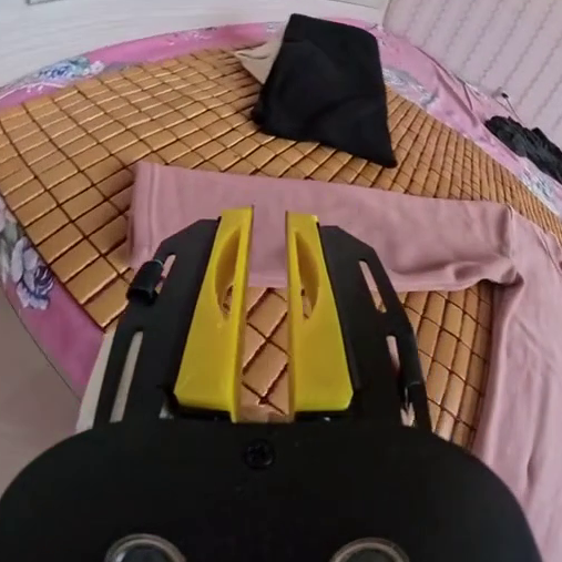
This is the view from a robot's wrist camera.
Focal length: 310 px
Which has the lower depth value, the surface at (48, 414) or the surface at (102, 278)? The surface at (102, 278).
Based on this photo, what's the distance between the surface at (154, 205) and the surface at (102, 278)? 4.1 inches.
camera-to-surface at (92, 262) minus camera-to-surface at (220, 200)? -3.1 inches.
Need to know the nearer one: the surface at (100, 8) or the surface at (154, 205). The surface at (154, 205).
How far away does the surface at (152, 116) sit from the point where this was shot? 17.1 inches.
